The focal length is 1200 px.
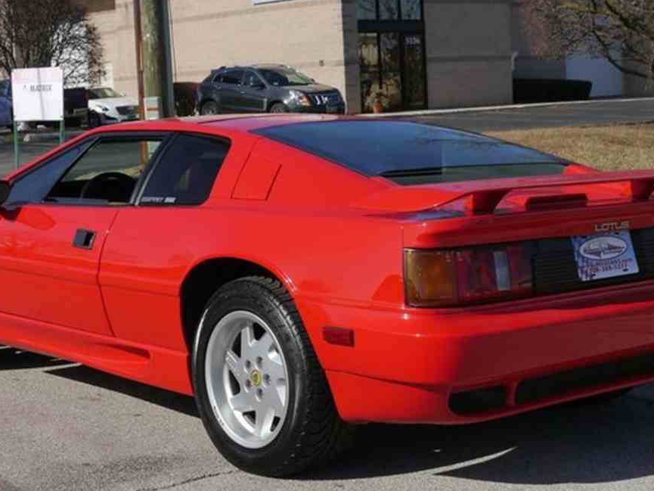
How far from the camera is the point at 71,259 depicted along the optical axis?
18.8ft

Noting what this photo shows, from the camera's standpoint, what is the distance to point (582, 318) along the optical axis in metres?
4.53

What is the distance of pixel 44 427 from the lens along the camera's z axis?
566 cm

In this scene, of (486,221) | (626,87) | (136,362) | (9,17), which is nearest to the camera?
(486,221)

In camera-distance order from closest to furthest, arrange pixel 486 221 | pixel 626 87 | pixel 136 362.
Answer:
pixel 486 221
pixel 136 362
pixel 626 87

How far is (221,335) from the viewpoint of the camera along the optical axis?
498 centimetres

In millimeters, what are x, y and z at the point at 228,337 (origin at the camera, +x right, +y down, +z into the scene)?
(-406, 380, 4979)

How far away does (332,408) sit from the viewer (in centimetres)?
467

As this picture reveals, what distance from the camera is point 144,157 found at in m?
7.29

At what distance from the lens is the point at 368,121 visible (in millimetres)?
5954

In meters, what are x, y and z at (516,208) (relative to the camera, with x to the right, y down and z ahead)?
(0.71, -0.14, 4.53)

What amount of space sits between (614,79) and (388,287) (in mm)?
53617

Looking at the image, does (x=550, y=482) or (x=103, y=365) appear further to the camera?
(x=103, y=365)

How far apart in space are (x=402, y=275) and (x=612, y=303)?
89 cm

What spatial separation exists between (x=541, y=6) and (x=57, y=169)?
67.4 ft

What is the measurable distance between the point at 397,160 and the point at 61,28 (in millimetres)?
33905

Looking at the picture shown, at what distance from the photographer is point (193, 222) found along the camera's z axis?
5.17 meters

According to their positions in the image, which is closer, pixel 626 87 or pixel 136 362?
pixel 136 362

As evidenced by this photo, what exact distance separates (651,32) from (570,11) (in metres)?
3.94

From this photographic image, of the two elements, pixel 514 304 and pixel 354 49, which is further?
pixel 354 49

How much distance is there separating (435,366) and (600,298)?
0.79 m

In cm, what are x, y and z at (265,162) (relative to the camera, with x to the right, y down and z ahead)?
(-27, -36, 514)

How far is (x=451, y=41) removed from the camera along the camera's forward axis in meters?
46.6
